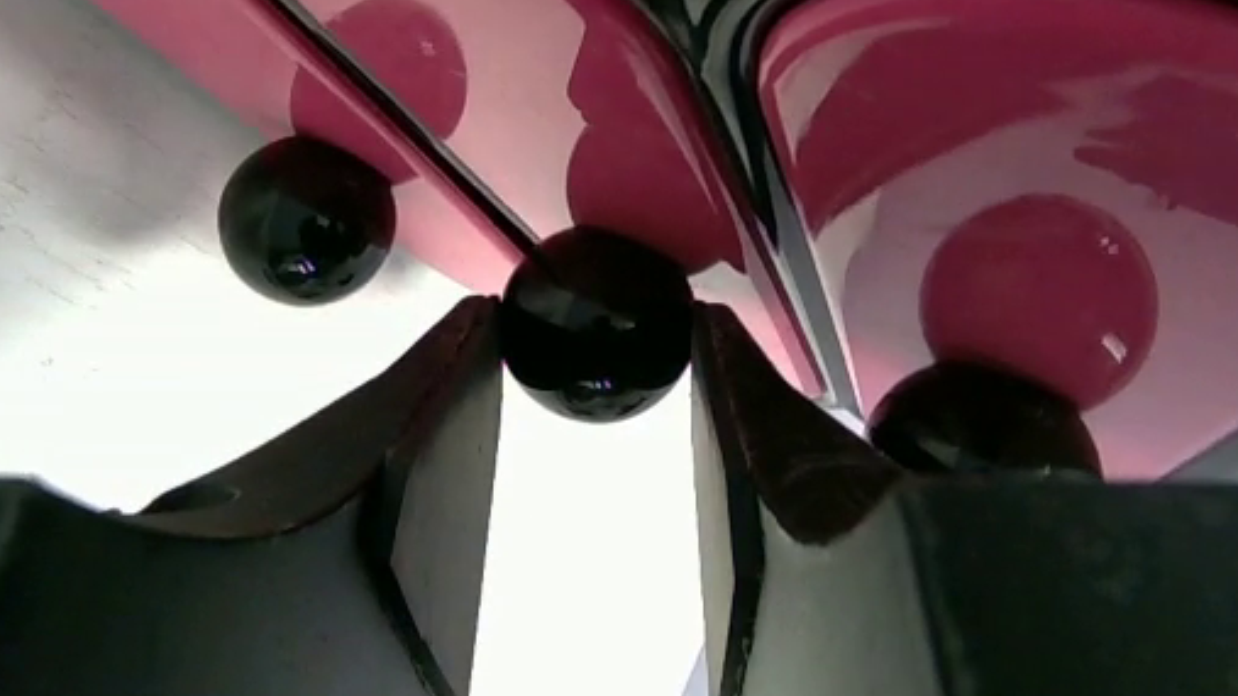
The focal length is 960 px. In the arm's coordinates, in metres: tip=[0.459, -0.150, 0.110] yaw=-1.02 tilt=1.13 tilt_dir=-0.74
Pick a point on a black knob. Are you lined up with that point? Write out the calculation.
Black knob: pixel (304, 216)
Going straight down, the gripper lands at: (358, 239)
Gap right in the image ~ -0.005 m
Gap up in the image ~ 0.007 m
Image right, in the arm's axes = (cos(yaw), sin(yaw)) = (cos(-1.02), sin(-1.02)) = (0.523, -0.852)
Image up, in the arm's axes = (-sin(yaw), cos(yaw)) = (0.852, 0.523)
Move = gap right * image right + gap up * image up = -0.005 * (0.523, -0.852) + 0.007 * (0.852, 0.523) = (0.003, 0.008) m
Goal = tip + move = (0.459, -0.150) + (0.003, 0.008) = (0.462, -0.142) m
Length of the move = sqrt(0.003**2 + 0.008**2) = 0.009 m
Lined up (within 0.02 m)? 0.009 < 0.02, so yes
